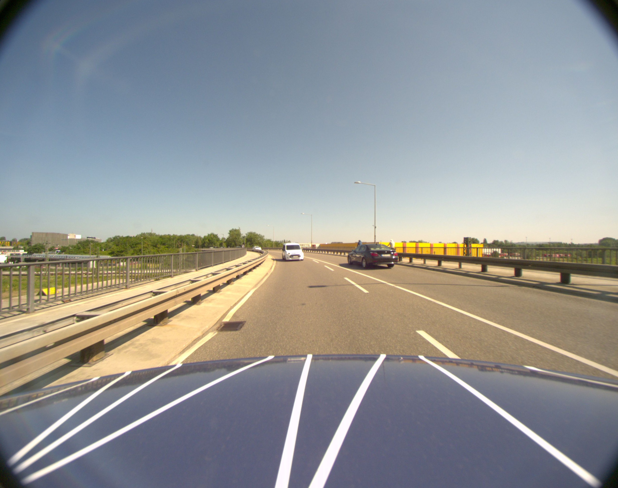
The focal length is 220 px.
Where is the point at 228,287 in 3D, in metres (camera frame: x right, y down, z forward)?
(-2.94, 1.47, 7.83)

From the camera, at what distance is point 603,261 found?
748 cm

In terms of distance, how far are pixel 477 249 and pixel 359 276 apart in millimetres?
7402

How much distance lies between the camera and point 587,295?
5664 mm

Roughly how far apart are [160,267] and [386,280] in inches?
359

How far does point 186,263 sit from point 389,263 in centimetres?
964

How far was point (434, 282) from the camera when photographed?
8797mm

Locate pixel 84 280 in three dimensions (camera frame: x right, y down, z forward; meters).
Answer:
(-5.53, 0.83, 5.31)

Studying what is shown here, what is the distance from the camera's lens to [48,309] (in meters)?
4.59

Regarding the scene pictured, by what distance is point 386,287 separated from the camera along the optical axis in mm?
8020

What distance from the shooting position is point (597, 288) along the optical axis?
6339 mm

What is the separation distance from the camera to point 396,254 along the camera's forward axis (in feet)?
34.5

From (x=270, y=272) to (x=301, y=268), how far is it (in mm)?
2659

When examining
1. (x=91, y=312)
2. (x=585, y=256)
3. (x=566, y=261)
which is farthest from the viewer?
(x=566, y=261)

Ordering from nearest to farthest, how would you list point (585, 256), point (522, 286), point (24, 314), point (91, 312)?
point (24, 314) → point (91, 312) → point (522, 286) → point (585, 256)

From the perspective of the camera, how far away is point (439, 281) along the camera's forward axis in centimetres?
870

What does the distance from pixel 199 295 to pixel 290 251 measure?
16043 millimetres

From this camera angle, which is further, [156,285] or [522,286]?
[156,285]

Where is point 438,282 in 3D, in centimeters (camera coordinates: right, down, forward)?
(517, 145, 878)

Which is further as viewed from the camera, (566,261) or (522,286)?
(566,261)

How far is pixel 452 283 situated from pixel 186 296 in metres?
8.99

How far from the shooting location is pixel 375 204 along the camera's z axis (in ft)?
84.9

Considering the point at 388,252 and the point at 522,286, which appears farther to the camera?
the point at 388,252
